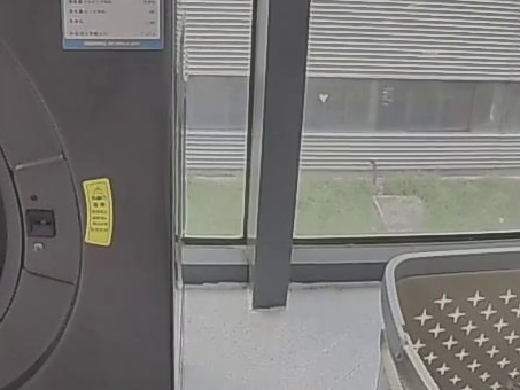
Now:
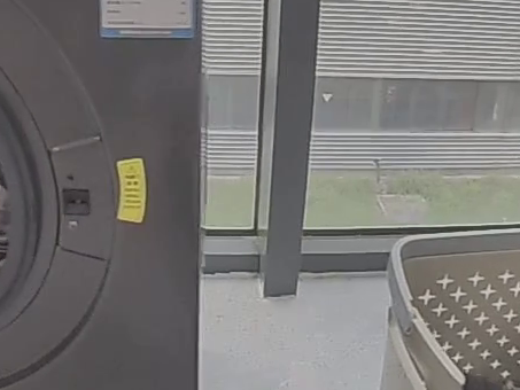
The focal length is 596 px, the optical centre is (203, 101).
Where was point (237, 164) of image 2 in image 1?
[226, 166]
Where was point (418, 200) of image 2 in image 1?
[414, 201]
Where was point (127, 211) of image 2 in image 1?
[94, 234]
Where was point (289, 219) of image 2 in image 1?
[279, 228]
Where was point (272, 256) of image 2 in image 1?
[261, 266]
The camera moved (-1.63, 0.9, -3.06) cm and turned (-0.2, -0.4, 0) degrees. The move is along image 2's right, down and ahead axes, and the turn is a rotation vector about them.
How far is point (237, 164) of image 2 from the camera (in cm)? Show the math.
In image 1: (226, 166)
Lens distortion: small
Corrected for the turn = (226, 166) rotated by (0.2, 0.4, 0) degrees = (230, 164)
Disparity in x = 230 - 237 = -7 px, too small to triangulate
Depth by eye ~ 117.5 cm
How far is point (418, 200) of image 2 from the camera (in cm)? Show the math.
In image 1: (414, 201)
Lens distortion: too large to triangulate
Depth by eye ~ 120.5 cm
